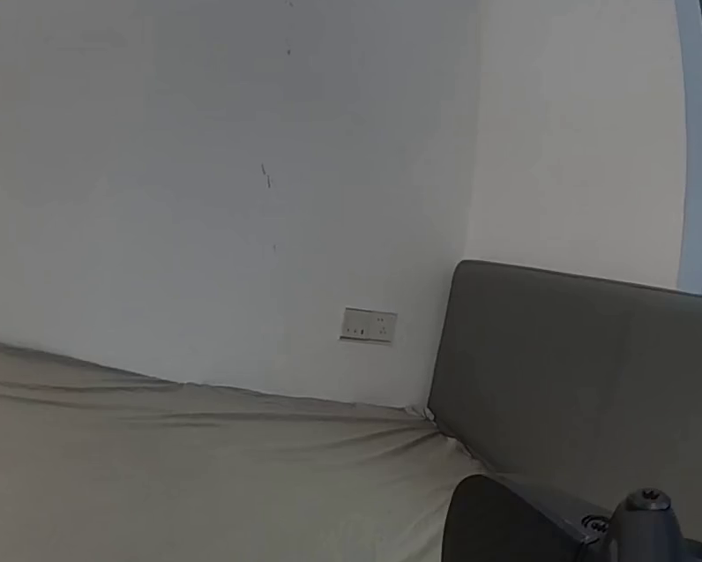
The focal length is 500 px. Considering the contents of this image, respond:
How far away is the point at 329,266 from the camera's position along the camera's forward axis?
151.5 centimetres

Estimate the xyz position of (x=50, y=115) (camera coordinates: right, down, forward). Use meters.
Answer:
(-0.837, -0.484, 1.191)

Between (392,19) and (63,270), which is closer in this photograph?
(63,270)

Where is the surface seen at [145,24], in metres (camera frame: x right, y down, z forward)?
(-0.563, -0.764, 1.251)

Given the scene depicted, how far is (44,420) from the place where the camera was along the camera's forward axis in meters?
0.907

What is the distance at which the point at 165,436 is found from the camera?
1.025 meters

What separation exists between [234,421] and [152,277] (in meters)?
0.478

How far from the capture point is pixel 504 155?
148.9 cm

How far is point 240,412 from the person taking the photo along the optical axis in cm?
128.0

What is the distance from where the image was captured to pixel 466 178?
5.374 feet

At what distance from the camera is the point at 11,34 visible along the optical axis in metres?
1.115

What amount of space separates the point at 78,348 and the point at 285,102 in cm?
96.0

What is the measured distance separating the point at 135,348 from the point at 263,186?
60.9cm

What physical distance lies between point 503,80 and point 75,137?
1.323m

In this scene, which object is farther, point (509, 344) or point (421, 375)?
point (421, 375)

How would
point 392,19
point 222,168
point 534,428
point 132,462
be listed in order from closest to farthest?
point 132,462, point 534,428, point 222,168, point 392,19

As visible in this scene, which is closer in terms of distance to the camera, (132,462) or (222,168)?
(132,462)

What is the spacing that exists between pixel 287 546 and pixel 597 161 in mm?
1040

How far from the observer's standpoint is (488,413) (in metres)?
1.305

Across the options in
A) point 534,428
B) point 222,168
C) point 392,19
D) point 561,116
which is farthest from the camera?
point 392,19

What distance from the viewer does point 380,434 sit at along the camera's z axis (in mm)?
1356

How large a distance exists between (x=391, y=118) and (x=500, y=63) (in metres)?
0.412

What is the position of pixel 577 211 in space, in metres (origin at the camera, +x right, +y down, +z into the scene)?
(0.569, -0.154, 1.185)
